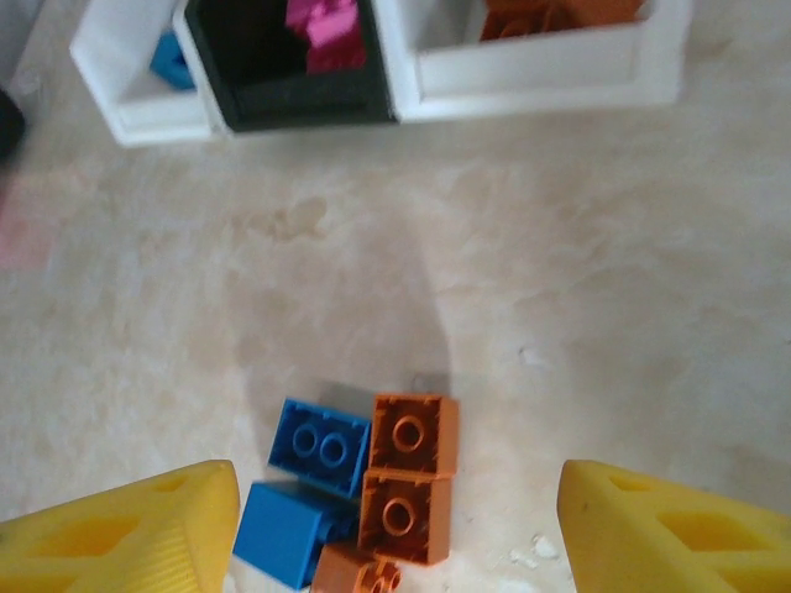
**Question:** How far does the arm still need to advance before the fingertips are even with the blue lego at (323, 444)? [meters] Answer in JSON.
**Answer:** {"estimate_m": 0.098}

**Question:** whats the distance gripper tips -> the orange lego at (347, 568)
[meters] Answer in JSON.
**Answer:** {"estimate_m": 0.113}

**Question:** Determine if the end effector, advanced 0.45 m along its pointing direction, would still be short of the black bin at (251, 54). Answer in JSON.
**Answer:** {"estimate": false}

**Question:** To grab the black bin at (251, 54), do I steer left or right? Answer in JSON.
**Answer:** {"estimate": "left"}

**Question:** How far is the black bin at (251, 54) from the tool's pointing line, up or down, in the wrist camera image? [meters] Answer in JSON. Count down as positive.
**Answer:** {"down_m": -0.080}

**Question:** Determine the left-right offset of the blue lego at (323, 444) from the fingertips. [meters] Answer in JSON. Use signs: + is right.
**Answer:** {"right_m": -0.032}

